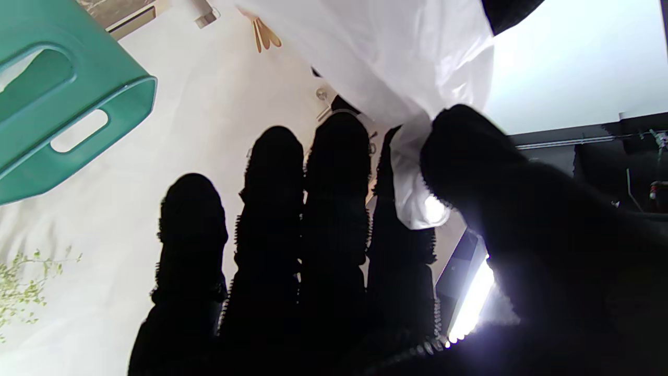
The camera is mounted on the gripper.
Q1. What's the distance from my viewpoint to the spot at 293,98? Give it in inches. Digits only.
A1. 28.2

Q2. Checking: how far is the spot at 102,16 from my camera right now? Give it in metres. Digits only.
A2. 0.418

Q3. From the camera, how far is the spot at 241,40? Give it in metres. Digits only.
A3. 0.655

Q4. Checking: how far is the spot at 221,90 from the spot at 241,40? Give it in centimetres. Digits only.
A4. 13.0

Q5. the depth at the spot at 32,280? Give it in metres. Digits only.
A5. 0.469

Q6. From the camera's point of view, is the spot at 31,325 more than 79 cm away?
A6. no

